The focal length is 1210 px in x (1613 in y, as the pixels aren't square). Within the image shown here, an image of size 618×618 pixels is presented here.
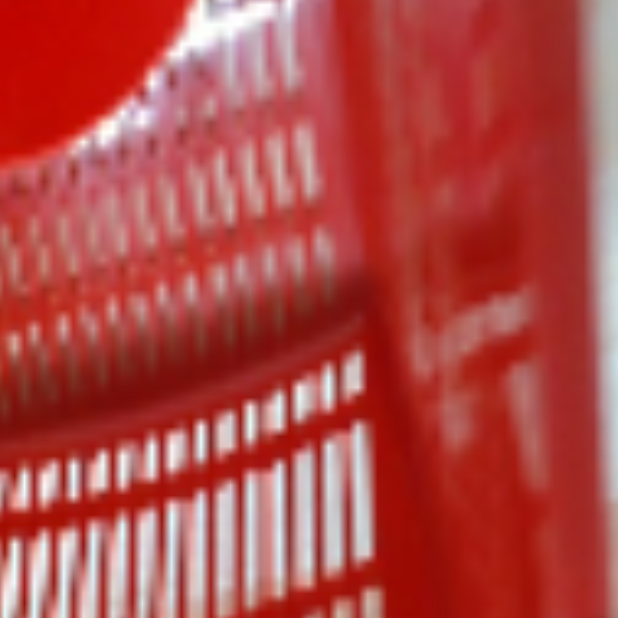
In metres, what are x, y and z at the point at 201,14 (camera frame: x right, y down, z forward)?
(-0.024, -0.050, 0.274)

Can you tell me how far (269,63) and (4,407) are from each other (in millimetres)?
101

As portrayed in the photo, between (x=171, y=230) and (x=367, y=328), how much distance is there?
0.052 m

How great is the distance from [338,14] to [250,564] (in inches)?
3.98

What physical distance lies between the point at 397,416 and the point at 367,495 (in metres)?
0.015

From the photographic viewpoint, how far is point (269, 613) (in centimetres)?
28.7

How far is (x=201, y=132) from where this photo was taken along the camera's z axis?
11.23 inches

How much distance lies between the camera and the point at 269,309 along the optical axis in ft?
0.997

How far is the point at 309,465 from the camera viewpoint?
299mm

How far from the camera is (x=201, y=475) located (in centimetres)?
31.1

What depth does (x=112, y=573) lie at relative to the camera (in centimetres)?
30.5

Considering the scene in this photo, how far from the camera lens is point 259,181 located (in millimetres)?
291

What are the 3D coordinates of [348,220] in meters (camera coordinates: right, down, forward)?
(0.010, -0.016, 0.294)

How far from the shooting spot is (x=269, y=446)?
30.7 cm

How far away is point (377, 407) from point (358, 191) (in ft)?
0.129

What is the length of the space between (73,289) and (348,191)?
0.072 meters

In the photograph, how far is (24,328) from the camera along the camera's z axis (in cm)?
30.8

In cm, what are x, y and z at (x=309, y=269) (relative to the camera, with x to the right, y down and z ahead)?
(0.0, -0.7, 30.0)
